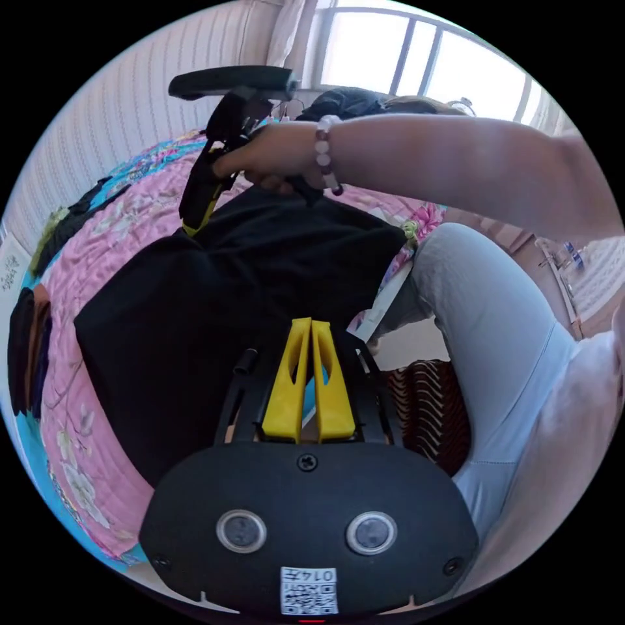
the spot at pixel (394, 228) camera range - 12.0 in
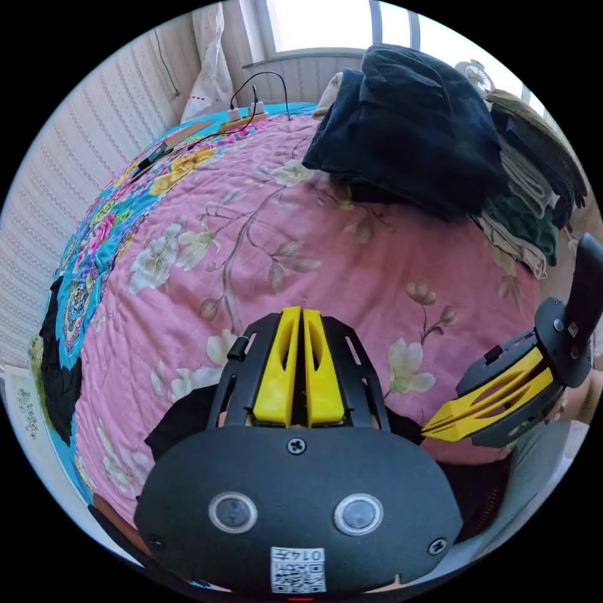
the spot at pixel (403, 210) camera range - 9.1 in
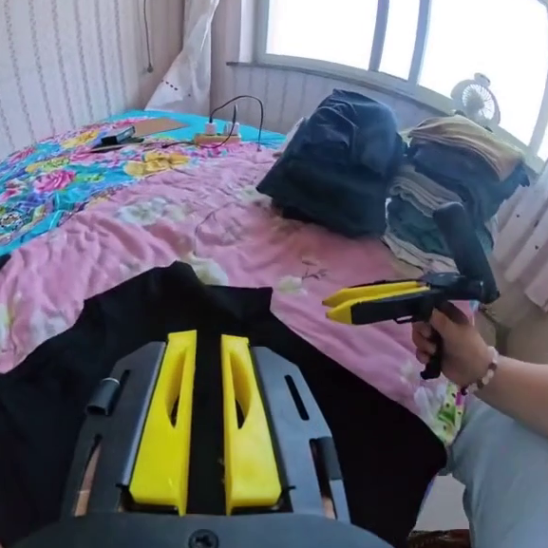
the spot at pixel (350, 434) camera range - 11.8 in
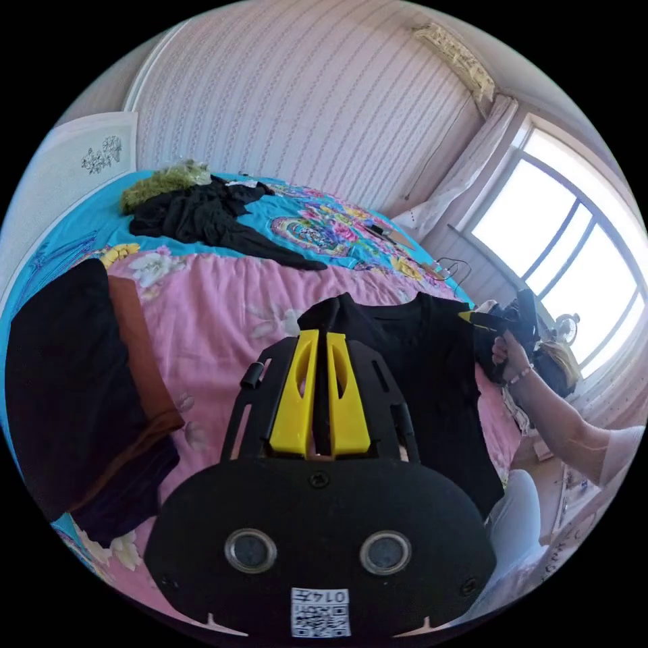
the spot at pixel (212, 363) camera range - 10.0 in
